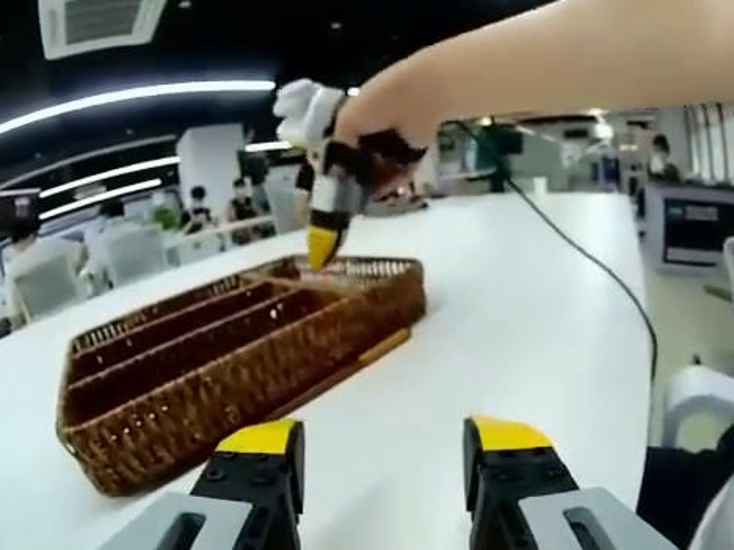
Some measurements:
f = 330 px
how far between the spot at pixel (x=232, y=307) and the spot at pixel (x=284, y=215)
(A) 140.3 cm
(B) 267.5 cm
(A) 140.3 cm
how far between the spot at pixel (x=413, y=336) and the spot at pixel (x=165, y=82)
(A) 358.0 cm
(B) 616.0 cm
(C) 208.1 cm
(A) 358.0 cm
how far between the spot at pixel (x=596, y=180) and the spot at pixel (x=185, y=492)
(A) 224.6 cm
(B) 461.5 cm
(B) 461.5 cm
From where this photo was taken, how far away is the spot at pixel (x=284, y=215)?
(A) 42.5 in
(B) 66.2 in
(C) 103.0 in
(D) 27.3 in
(B) 66.2 in
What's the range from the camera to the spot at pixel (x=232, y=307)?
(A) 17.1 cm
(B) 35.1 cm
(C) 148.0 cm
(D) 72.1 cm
(B) 35.1 cm
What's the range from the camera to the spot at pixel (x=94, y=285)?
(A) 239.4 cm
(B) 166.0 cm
(B) 166.0 cm
